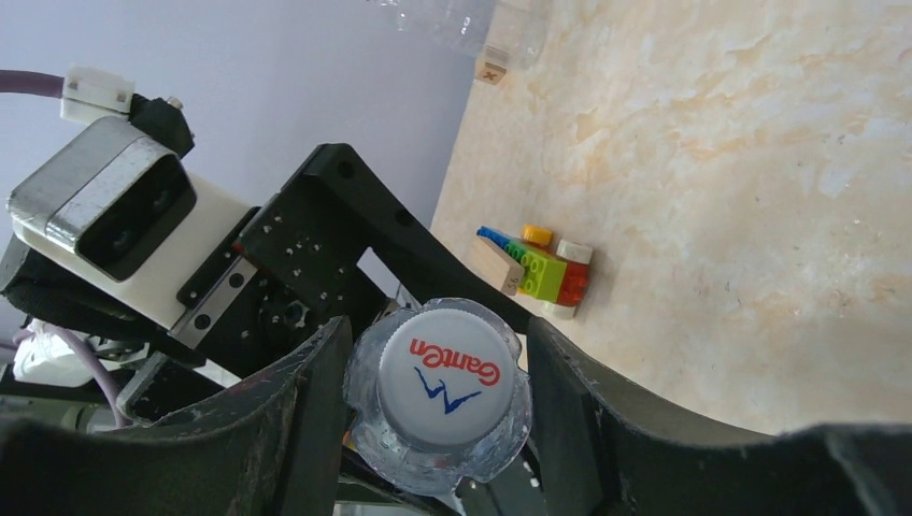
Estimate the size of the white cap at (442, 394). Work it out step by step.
Physical span ≈ 3.2 cm
Edge pixels: (435, 447), (456, 309)
Apparent span = √((456 - 435)² + (447 - 309)²) = 140 px
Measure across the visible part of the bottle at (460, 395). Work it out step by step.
Physical span ≈ 4.7 cm
Edge pixels: (350, 404), (529, 390)
Apparent span = √((529 - 350)² + (404 - 390)²) = 180 px
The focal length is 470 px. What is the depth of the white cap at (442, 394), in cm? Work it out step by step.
Depth = focal length × physical span / apparent span = 470 × 3.2 / 140 = 10.7 cm
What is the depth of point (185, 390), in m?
0.158
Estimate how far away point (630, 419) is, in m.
0.072
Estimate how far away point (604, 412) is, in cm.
7.7
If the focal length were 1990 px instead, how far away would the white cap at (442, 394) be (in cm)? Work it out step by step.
Depth = focal length × physical span / apparent span = 1990 × 3.2 / 140 = 45.5 cm
